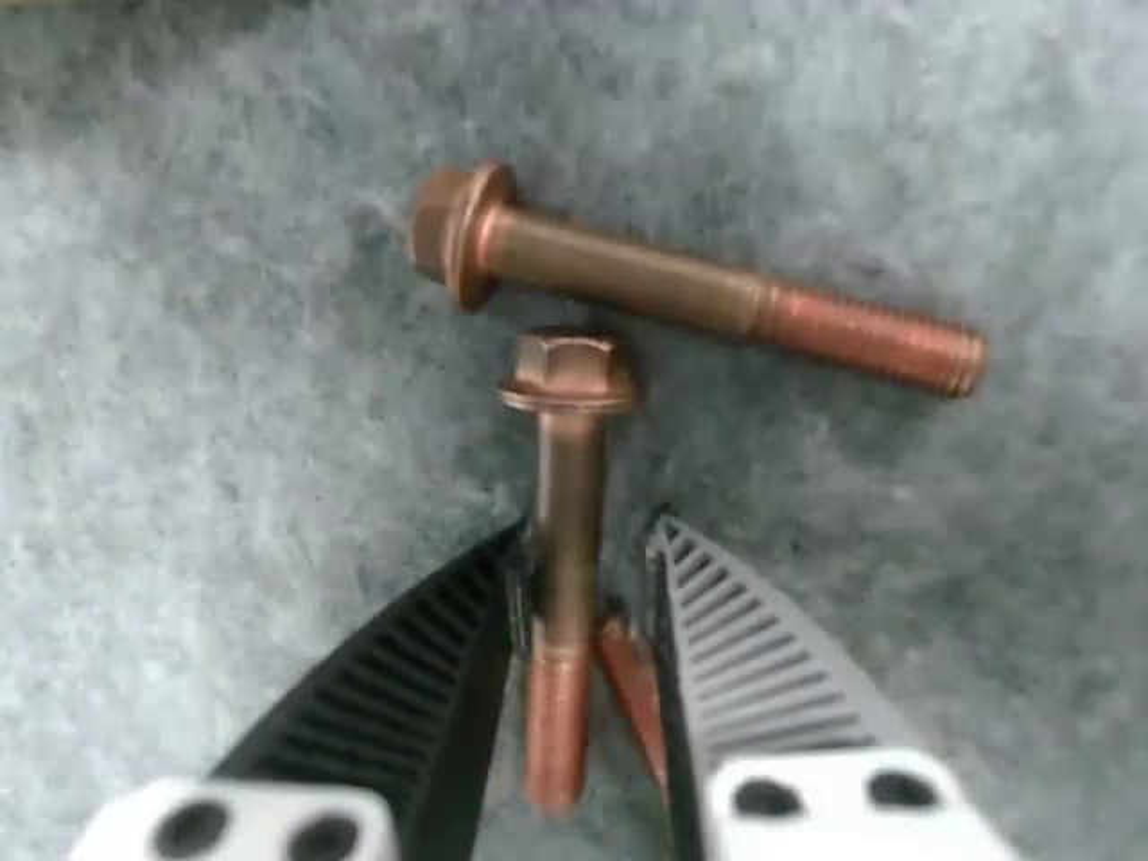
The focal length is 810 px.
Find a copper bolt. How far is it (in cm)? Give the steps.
Location: (472, 237)
Opposite edges: (413, 224), (904, 312)
Size in pixels = √((904 - 413)² + (312 - 224)²) = 499 px
Actual size ≈ 6.0 cm
Distance = focal length · actual size / size in pixels = 810 · 6.0 / 499 = 9.7 cm
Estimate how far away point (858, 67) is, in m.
0.090
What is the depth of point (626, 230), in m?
0.102
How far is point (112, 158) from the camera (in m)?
0.123
